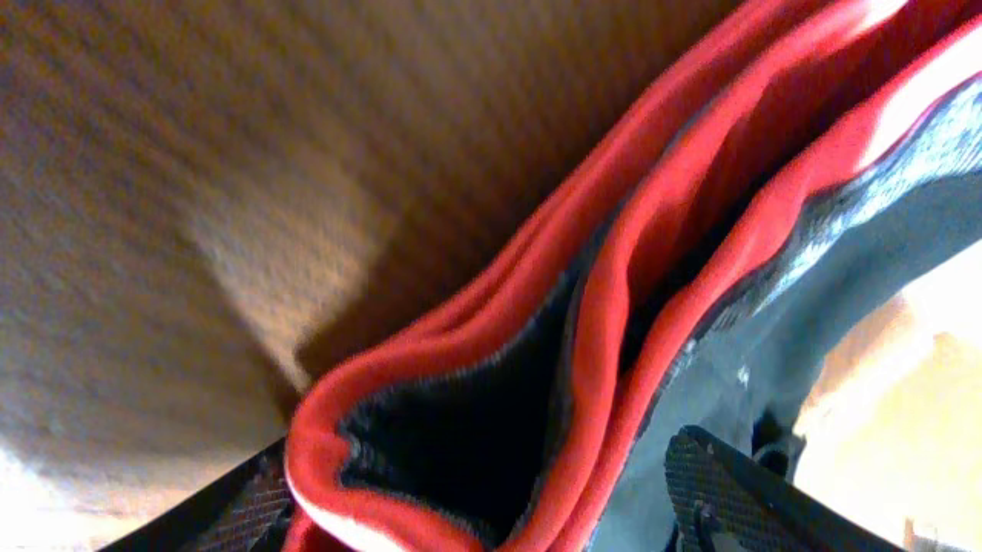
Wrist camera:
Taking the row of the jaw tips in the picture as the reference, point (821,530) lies below it.
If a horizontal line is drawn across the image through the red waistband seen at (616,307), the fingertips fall below it.
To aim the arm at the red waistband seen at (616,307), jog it 2 cm to the right and 3 cm up.
